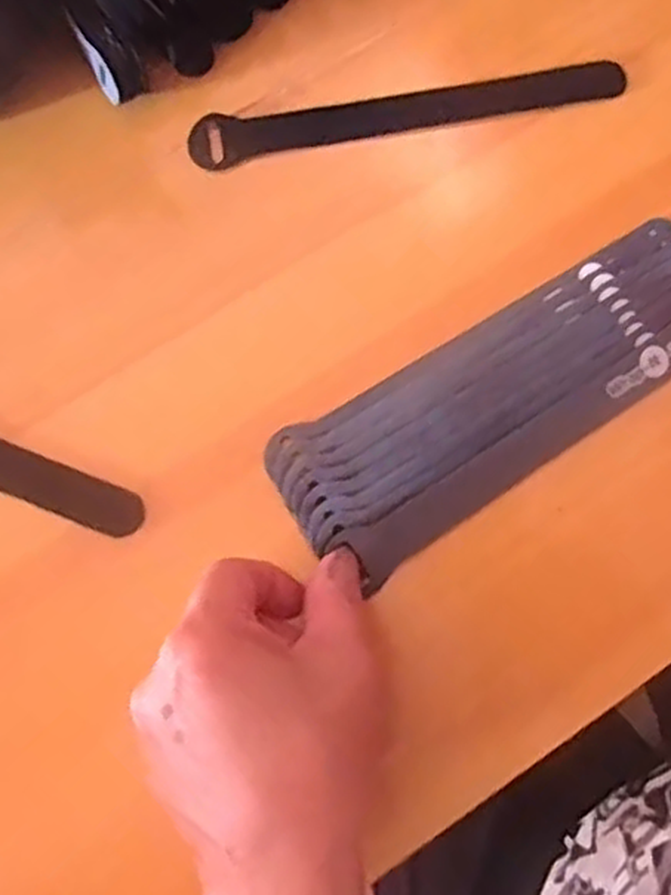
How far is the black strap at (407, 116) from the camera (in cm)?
39.3
